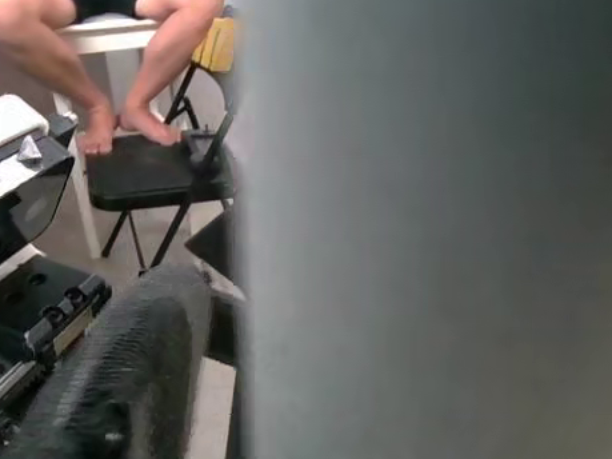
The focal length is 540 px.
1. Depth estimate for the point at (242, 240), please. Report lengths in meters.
0.065 m.
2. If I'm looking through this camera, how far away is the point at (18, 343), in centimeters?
17.6 cm.
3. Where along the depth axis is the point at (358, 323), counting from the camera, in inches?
2.5 in.
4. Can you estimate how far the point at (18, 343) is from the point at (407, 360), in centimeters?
15.8 cm.
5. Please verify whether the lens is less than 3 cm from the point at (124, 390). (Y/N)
N.
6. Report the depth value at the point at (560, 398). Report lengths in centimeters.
6.5 cm.
